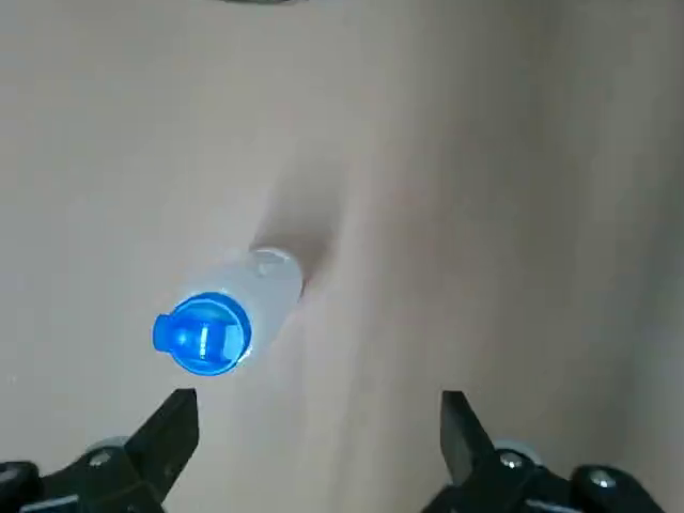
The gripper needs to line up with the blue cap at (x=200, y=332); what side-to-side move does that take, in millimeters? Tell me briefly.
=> From here, 96 millimetres to the left.
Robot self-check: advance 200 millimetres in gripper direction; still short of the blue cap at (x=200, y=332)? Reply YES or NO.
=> NO
